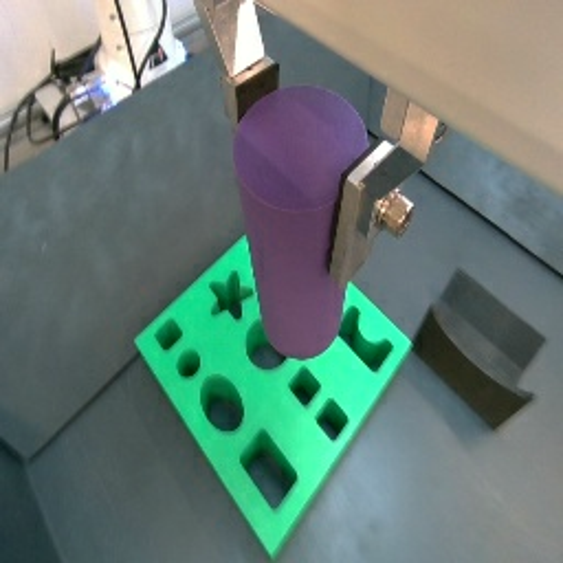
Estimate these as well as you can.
Estimate the camera's range to the spot at <278, 330>. I need it in cm. Number only. Answer: 17.6
Say the depth of the spot at <40, 328>. I need it in cm. Number only. Answer: 36.5
Judge whether the green block @ <243, 440> lies more than 50 cm away from the camera. Write NOT_FOUND for anything that's not in the picture. Answer: Nope.
What's the camera depth reading for the dark brown block? I need it in cm. Number only. Write NOT_FOUND for anything that's not in the picture. Answer: 44.0
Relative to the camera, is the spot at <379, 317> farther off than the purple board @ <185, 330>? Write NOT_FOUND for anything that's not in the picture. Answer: NOT_FOUND
